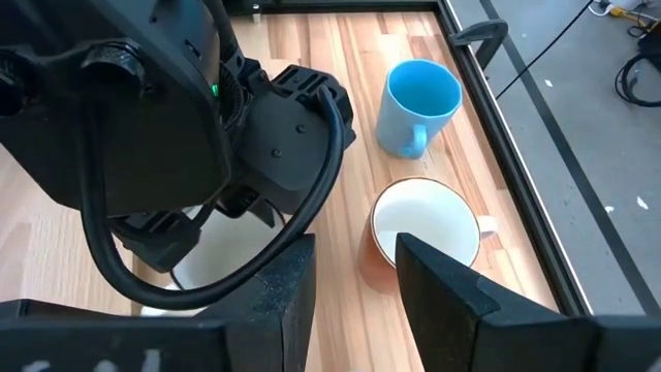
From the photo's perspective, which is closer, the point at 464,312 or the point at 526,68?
the point at 464,312

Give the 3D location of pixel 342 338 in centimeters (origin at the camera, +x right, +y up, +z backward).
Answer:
(1.1, -15.6, -34.6)

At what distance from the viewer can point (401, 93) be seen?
0.428m

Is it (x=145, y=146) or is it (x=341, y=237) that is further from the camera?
(x=341, y=237)

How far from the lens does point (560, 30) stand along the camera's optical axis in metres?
1.998

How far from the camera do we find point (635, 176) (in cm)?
155.1

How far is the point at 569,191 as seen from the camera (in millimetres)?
1476

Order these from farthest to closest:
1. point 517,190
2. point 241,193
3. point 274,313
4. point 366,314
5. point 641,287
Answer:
point 641,287, point 517,190, point 366,314, point 241,193, point 274,313

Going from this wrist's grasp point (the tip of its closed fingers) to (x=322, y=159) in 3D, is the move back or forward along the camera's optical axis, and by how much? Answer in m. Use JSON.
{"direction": "forward", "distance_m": 0.078}

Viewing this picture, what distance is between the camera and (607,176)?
1536mm

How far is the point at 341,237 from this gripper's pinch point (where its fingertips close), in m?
0.288

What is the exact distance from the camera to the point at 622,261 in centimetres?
134.4

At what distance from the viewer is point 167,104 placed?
0.094 m

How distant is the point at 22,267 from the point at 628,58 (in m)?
2.724

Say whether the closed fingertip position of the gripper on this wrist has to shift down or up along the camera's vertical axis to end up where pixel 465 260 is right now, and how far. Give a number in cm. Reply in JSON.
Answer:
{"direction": "down", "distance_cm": 4.2}

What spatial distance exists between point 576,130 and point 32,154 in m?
2.039

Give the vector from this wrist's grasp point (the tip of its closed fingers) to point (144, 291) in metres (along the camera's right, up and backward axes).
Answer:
(-0.072, -0.016, 0.000)

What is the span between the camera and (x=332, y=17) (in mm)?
565

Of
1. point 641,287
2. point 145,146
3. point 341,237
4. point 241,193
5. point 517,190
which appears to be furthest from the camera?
point 641,287

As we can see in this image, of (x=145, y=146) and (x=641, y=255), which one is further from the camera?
(x=641, y=255)

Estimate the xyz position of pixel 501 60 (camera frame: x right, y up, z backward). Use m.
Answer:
(0.932, 0.694, -1.823)

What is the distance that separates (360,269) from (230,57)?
0.265 metres

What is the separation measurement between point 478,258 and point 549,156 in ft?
4.747

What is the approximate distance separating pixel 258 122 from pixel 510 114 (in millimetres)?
1757

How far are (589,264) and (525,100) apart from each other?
839 mm

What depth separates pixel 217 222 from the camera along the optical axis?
38.4cm

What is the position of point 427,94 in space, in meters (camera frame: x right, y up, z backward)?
(0.121, 0.117, -0.424)
